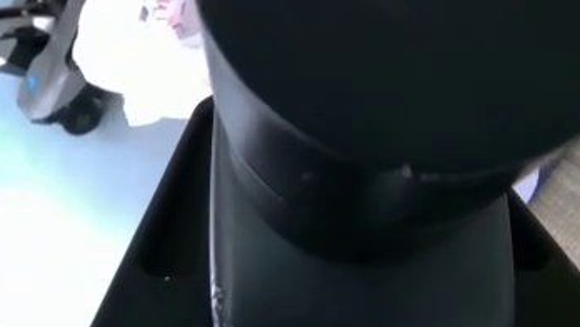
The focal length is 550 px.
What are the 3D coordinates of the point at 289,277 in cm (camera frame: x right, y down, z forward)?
(0.0, 1.4, 7.0)

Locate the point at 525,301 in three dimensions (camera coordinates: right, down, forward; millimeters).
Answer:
(35, 20, 83)

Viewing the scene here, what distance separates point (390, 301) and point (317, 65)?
0.038 m

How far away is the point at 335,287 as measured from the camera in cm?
7.0

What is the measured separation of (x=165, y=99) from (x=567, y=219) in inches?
10.28

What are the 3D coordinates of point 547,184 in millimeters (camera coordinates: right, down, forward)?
(140, 11, 302)

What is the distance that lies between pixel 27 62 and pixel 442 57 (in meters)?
1.815

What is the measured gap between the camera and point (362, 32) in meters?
0.044

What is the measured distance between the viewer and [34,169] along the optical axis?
6.072 ft

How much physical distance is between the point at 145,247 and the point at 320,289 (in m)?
0.031

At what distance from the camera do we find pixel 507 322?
0.072 m

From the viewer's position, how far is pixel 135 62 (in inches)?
16.88

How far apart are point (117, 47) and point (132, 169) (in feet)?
3.681

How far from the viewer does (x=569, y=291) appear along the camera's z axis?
85 millimetres

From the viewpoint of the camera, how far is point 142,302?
0.080 m

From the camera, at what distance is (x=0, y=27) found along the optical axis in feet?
5.049

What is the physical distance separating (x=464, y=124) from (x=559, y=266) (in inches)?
2.23

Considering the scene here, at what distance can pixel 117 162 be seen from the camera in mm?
1551
